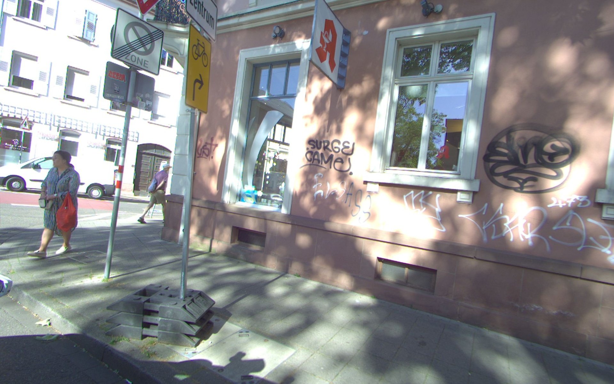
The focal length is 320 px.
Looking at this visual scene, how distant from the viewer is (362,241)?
176 inches

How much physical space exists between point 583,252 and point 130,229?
8.63m

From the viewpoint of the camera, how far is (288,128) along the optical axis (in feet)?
35.6

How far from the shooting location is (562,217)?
11.2ft

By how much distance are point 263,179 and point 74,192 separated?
5.43 m

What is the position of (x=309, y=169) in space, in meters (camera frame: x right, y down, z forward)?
(0.02, -0.47, 5.01)

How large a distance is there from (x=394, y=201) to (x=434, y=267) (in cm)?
96

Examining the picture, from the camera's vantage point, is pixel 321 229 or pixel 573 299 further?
pixel 321 229

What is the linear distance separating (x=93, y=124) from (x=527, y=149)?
23114 millimetres

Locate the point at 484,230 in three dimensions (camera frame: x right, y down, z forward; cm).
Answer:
(211, 34, 378)

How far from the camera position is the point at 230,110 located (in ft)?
19.5

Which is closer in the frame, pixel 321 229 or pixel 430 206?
pixel 430 206

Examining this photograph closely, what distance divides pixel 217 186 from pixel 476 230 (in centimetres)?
440

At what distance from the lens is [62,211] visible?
4.79 m

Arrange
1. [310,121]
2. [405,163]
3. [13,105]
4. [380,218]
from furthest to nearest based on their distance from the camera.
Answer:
[13,105] > [405,163] > [310,121] > [380,218]

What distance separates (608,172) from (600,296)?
121 centimetres

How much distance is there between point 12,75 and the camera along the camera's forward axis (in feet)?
57.6

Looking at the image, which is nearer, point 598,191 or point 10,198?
point 598,191

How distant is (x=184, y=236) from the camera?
613 cm

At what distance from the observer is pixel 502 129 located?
12.3 feet

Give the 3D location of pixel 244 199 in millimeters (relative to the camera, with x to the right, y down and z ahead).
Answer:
(-1234, -22, 6052)

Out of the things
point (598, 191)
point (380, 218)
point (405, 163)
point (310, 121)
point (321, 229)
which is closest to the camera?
point (598, 191)

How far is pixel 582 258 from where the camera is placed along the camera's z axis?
3.32 m
